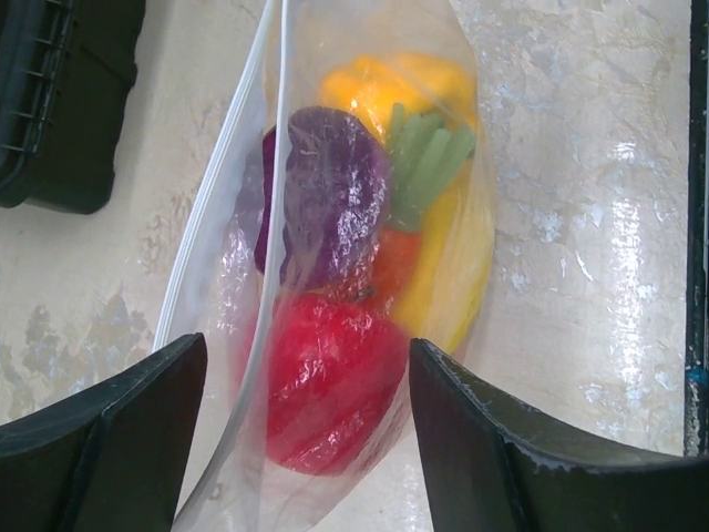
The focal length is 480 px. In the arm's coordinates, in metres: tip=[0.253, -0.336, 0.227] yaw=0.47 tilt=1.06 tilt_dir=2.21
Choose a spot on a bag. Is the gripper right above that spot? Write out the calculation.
Bag: pixel (335, 257)
Spot straight below the gripper: (334, 349)
Error right in the picture ≈ 0.000 m
Error up in the picture ≈ 0.035 m
Picture right, in the arm's axes = (cos(yaw), sin(yaw)) = (cos(0.47), sin(0.47)) = (0.892, 0.453)
Picture up, in the arm's axes = (-sin(yaw), cos(yaw)) = (-0.453, 0.892)
Move = error right · picture right + error up · picture up = 0.000 · (0.892, 0.453) + 0.035 · (-0.453, 0.892) = (-0.016, 0.031) m
Goal = tip + move = (0.253, -0.336) + (-0.016, 0.031) = (0.237, -0.305) m
Length of the move = √((-0.016)² + 0.031²) = 0.035 m
Lined up (within 0.02 m)? 0.035 ≥ 0.02, so no
